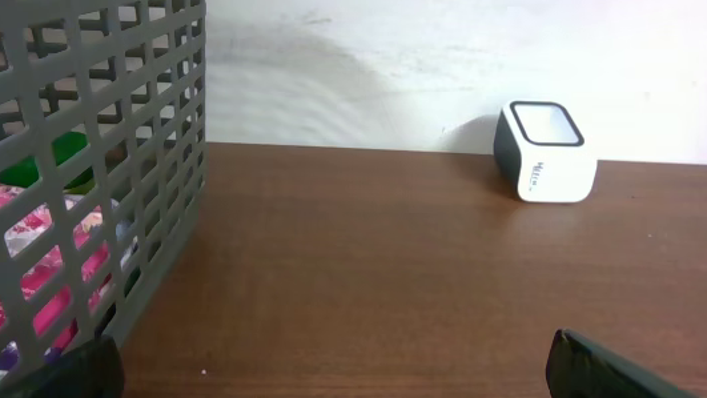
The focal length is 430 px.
(1) Need depth of pixel (302, 60) from the camera. Use mm. Roughly is fine. Leave out the unit.
Solution: 577
(2) Need depth of pixel (466, 103) from the camera. Use mm. Roughly is fine. Leave out the unit.
Solution: 603
(3) Need depth of pixel (341, 365) from the camera. Use mm. Roughly is fine. Leave out the unit.
Solution: 298
